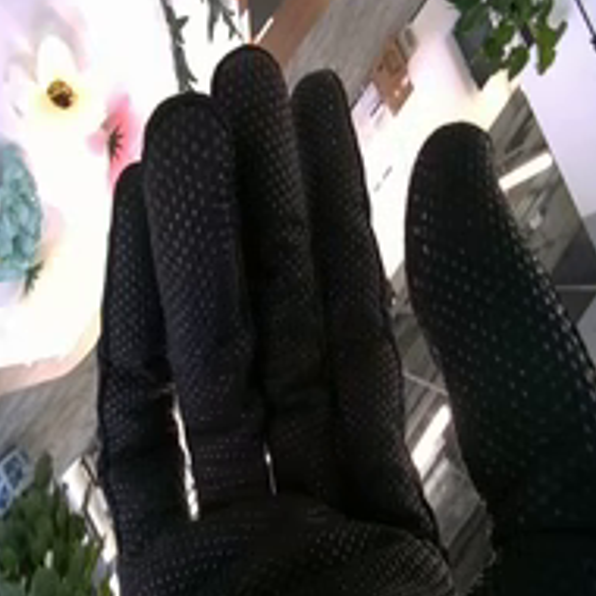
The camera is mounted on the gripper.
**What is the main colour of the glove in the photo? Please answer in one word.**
Black

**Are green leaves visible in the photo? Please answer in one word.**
Yes

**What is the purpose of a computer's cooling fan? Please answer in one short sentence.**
A cooling fan moves air to prevent the computer's components from overheating.

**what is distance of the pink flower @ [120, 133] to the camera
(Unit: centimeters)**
28.3 cm.

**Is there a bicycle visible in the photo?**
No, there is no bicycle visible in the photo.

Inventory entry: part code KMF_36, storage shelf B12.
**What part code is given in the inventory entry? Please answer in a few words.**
Part code KMF_36

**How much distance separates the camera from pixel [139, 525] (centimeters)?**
9.2 cm.

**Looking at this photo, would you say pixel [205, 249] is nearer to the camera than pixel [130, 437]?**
Yes.

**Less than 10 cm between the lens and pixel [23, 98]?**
No.

